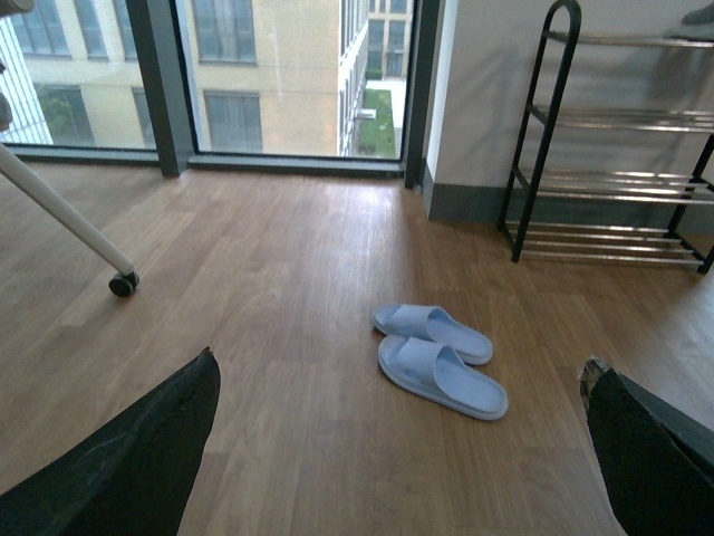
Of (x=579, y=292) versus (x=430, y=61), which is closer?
(x=579, y=292)

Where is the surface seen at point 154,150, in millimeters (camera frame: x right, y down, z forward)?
(-819, -506, 1802)

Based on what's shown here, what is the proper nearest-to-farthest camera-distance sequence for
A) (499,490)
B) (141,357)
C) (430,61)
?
(499,490), (141,357), (430,61)

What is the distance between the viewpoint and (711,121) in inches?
41.56

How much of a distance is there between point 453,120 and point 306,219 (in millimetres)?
496

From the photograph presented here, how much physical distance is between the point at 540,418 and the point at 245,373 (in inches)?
19.38

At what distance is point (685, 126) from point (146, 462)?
1.323 metres

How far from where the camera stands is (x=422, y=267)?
42.66 inches

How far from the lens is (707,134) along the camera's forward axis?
3.812 ft

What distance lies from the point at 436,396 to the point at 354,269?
43.0 centimetres

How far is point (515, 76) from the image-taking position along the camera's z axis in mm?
1126

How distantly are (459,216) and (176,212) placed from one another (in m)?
0.856

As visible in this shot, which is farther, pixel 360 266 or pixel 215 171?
pixel 215 171

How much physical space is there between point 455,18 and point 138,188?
1.144m

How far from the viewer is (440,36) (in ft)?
4.185

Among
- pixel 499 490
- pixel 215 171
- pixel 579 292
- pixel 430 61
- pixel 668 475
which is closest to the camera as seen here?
pixel 668 475

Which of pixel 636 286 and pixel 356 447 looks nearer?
pixel 356 447

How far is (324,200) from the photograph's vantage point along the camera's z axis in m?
1.439

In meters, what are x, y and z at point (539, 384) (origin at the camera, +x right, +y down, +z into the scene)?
(0.315, 0.189, 0.759)

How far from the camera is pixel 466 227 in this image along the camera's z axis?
4.172ft

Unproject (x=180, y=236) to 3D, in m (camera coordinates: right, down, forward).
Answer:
(-0.482, -0.105, 1.221)

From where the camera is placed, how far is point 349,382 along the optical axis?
763mm

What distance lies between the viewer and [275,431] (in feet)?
2.213
